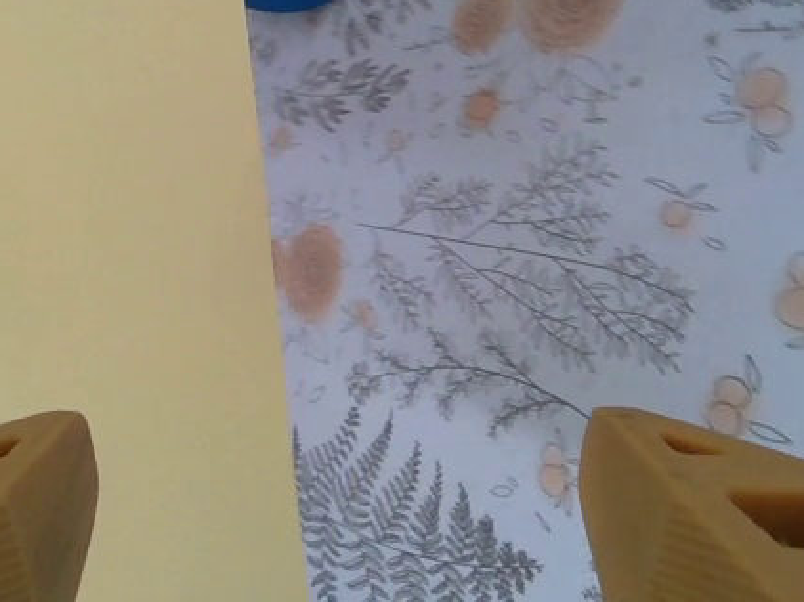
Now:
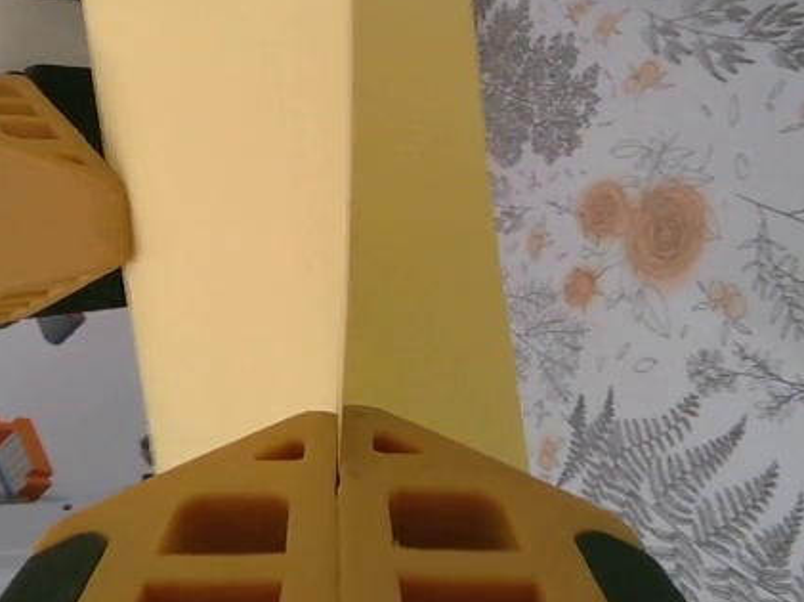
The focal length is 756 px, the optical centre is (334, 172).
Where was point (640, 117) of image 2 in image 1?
[281, 176]
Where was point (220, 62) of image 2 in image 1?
moved
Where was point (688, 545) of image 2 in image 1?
[371, 546]
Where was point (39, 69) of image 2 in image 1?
moved
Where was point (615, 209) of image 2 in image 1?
[276, 261]
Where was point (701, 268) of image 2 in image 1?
[342, 293]
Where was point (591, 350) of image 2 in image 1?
hidden
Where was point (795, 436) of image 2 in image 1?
[426, 413]
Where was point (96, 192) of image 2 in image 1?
moved
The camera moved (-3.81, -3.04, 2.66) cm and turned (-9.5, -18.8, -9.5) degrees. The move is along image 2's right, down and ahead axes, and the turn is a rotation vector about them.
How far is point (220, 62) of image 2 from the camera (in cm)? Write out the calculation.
Same point in image 1: it moved, so can't triangulate
Estimated depth ≈ 10.6 cm
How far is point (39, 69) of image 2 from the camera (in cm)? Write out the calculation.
Same point in image 1: it moved, so can't triangulate
Estimated depth ≈ 19.3 cm
